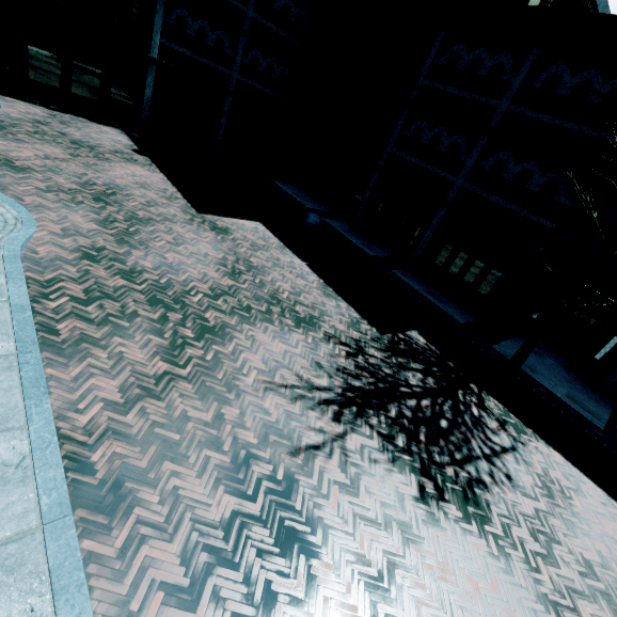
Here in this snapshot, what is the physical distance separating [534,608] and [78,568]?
5672 mm

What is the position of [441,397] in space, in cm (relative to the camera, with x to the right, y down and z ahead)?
(320, 214, 806)

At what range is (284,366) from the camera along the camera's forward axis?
22.6 feet

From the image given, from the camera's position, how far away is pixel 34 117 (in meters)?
13.7

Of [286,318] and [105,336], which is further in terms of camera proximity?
[286,318]

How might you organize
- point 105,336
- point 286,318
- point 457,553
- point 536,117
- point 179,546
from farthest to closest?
point 536,117 > point 286,318 > point 105,336 > point 457,553 > point 179,546

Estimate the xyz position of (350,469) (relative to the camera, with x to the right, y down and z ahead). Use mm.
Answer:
(684, 2557, 5387)

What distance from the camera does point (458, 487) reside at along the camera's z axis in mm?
5898

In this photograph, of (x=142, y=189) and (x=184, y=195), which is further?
(x=184, y=195)

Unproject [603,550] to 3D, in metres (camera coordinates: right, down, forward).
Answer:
(5.31, 4.34, 5.92)

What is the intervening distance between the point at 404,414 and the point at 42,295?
7086 millimetres

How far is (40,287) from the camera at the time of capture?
6198 millimetres

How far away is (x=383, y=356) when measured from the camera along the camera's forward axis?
8.66 meters

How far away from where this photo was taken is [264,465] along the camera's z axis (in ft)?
16.0

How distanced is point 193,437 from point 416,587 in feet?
11.5

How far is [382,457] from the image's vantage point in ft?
19.1

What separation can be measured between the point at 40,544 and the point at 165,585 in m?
1.22

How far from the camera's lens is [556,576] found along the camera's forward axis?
5.11m

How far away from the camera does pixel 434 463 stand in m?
6.17

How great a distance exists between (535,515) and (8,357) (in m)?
8.79

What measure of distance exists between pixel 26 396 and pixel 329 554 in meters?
4.23

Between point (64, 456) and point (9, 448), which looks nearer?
point (9, 448)

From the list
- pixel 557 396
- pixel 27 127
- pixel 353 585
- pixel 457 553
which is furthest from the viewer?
pixel 27 127
